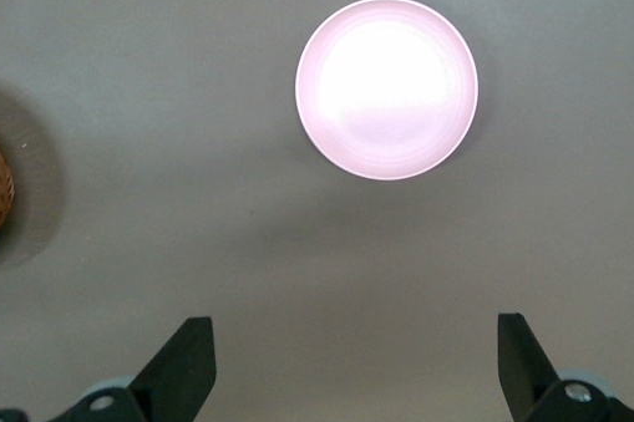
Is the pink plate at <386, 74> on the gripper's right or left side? Should be right.
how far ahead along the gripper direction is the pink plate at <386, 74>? Roughly 38.7 cm.
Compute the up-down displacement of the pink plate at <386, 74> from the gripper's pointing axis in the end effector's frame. Looks like 9.8 cm up.
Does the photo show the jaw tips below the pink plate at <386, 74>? Yes.
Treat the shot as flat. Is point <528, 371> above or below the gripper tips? In the shot, point <528, 371> is below the gripper tips.
